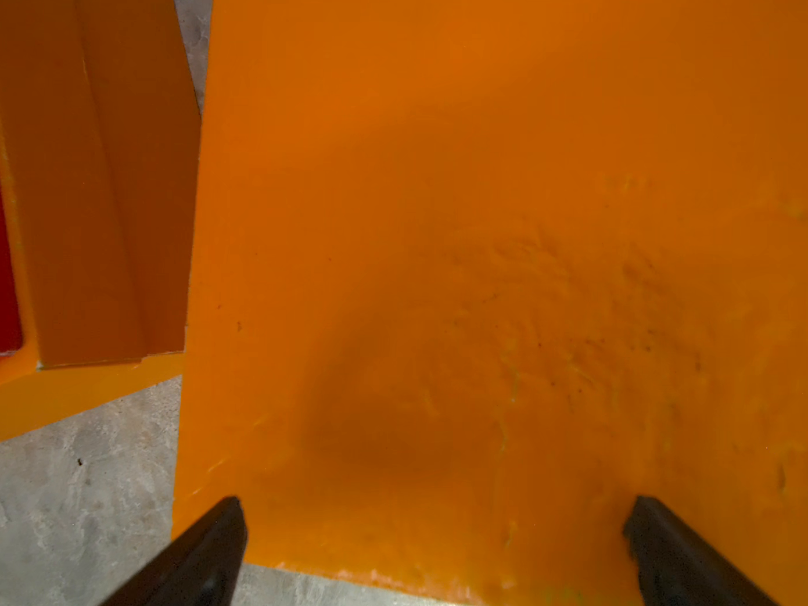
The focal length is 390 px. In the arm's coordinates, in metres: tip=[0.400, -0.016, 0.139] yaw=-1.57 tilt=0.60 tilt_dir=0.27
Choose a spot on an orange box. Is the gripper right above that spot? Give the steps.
Orange box: at (613, 210)
Going straight down, the gripper lands at: (456, 503)
Error right in the picture ≈ 0.043 m
Error up in the picture ≈ 0.074 m
Picture right, in the arm's axes = (cos(yaw), sin(yaw)) = (cos(-1.57), sin(-1.57)) = (0.001, -1.000)
Picture up, in the arm's axes = (-sin(yaw), cos(yaw)) = (1.000, 0.001)
Move = error right * picture right + error up * picture up = 0.043 * (0.001, -1.000) + 0.074 * (1.000, 0.001) = (0.074, -0.043) m
Target = tip + move = (0.400, -0.016) + (0.074, -0.043) = (0.474, -0.059) m
Length of the move = sqrt(0.074^2 + (-0.043)^2) = 0.086 m
Lined up (within 0.02 m)? 0.086 >= 0.02, so no
